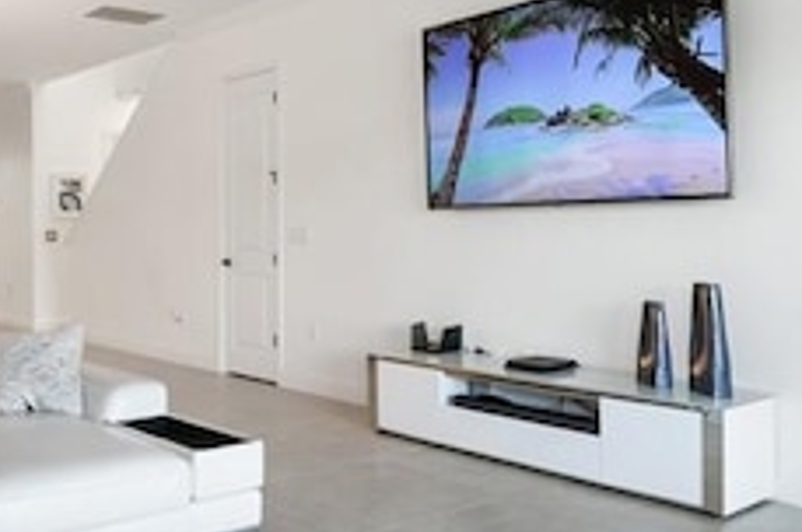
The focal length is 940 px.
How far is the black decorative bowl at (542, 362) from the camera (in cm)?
467.8
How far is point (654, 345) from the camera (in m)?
4.156
